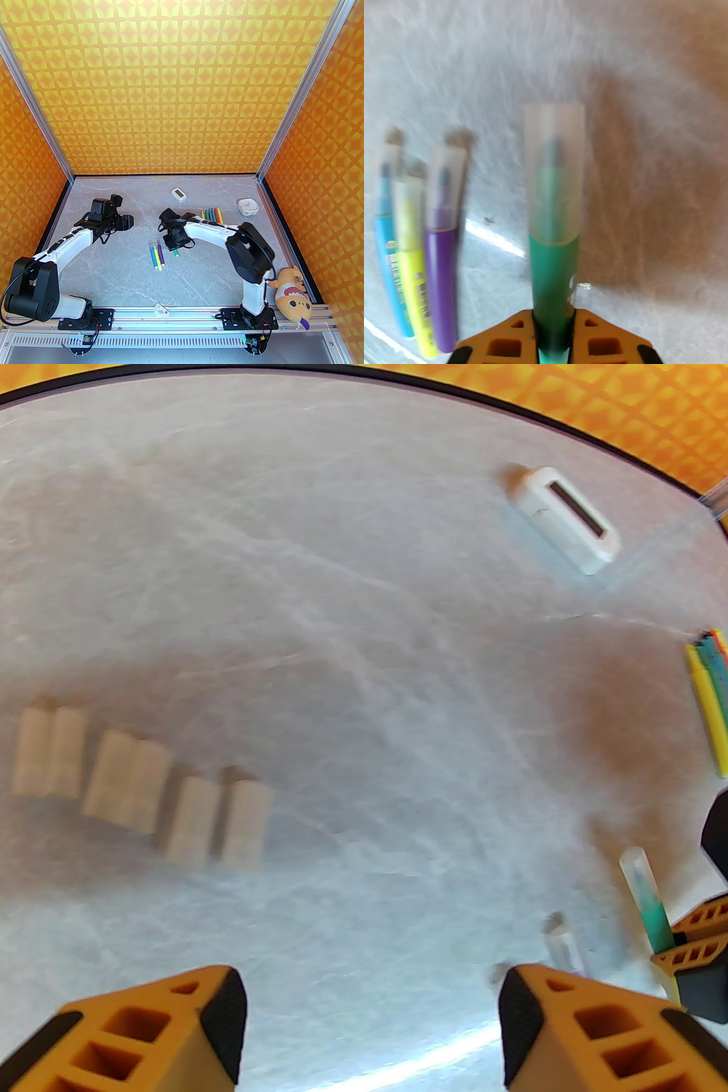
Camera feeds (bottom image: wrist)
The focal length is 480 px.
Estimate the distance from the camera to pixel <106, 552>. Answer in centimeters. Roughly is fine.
About 21cm.

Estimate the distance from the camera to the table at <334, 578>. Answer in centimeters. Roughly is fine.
About 24cm.

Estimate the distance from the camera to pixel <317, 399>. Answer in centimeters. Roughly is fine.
About 29cm.

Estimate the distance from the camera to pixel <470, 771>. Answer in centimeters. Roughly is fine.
About 24cm.

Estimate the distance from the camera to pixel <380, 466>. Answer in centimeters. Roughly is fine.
About 28cm.

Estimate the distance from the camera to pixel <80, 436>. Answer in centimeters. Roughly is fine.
About 22cm.

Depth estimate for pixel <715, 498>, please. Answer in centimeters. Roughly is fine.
55cm from the camera.

